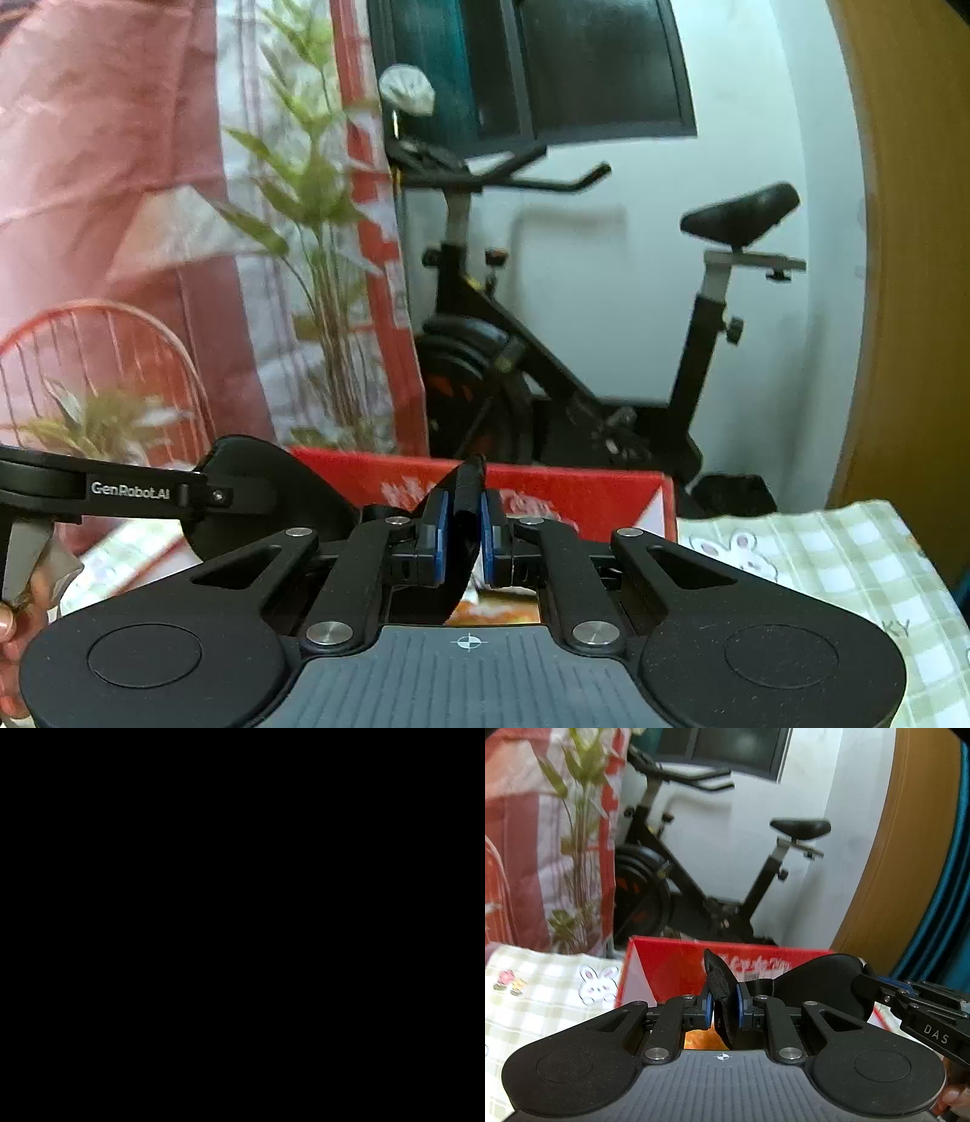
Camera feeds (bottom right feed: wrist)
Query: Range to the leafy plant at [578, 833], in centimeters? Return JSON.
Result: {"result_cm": 52.7}
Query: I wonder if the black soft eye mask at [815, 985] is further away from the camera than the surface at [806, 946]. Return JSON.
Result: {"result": false}
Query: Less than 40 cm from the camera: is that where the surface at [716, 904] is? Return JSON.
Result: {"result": false}
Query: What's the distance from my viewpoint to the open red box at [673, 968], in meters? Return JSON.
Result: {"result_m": 0.295}
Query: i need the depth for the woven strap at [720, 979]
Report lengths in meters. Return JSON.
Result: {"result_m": 0.130}
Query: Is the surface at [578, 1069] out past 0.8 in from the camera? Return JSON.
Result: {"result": true}
